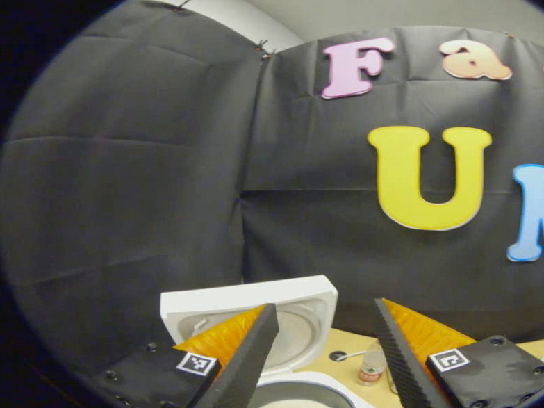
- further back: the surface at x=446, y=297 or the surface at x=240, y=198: surface at x=240, y=198
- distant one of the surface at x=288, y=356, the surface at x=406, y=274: surface at x=406, y=274
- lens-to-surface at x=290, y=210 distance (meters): 0.772
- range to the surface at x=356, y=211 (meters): 0.624
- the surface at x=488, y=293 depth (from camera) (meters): 0.355
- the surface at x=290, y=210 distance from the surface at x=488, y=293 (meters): 0.733
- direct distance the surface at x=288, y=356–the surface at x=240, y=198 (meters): 0.690
